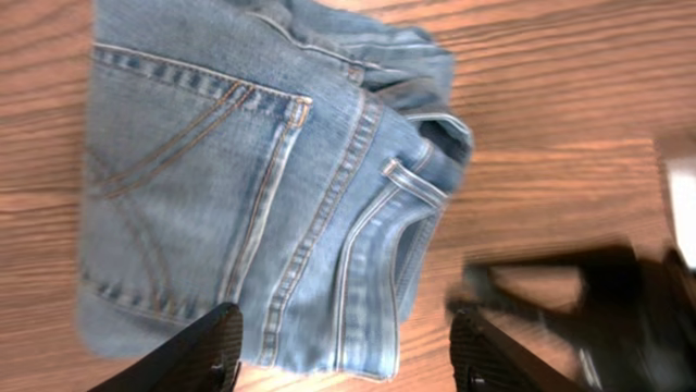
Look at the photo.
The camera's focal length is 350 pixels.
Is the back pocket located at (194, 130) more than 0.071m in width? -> yes
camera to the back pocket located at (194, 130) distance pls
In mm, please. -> around 220mm
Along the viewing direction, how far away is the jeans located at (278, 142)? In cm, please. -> around 22.7cm
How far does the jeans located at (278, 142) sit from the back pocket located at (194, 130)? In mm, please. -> around 53mm
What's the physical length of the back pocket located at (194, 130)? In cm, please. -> around 16.6cm
